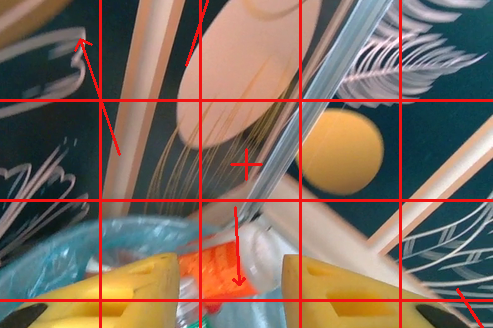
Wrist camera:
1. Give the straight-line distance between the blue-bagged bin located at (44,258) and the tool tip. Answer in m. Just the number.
0.216
